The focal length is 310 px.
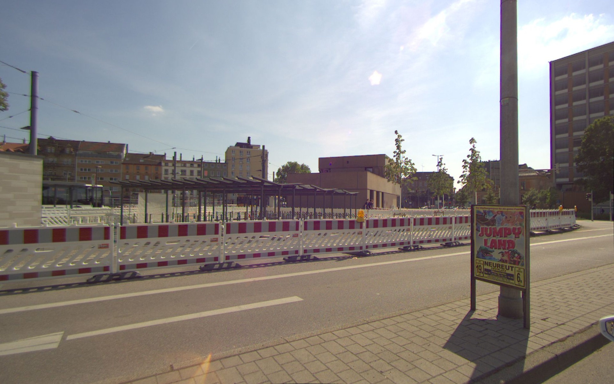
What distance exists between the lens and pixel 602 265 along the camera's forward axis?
20.9 feet

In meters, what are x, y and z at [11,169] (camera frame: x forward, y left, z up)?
(9.50, 9.00, 0.72)

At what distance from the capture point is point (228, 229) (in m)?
7.58

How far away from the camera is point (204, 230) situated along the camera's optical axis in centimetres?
728

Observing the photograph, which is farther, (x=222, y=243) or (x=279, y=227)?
(x=222, y=243)

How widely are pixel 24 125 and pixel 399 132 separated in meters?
19.3

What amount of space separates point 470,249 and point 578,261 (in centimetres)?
575

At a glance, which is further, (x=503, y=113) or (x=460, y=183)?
(x=460, y=183)

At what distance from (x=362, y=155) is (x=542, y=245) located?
3106cm

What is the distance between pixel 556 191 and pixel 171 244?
276ft

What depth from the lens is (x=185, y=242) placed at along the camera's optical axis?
1242cm

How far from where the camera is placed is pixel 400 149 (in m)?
19.6

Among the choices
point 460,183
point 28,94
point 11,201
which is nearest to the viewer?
point 11,201

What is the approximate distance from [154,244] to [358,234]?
8057mm

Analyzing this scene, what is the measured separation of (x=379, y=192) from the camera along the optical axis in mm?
37440

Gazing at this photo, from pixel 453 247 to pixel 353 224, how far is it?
3.49 meters

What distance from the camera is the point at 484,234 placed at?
374 centimetres

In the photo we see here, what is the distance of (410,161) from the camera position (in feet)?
63.4

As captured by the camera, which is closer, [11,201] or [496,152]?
[496,152]

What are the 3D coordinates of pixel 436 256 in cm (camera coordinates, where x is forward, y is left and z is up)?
(841, -339, -159)

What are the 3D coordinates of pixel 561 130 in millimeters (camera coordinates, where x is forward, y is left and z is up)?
(79908, -63955, 15594)

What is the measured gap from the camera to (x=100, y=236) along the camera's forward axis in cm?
624

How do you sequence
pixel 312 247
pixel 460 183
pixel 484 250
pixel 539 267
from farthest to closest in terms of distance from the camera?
1. pixel 460 183
2. pixel 312 247
3. pixel 539 267
4. pixel 484 250
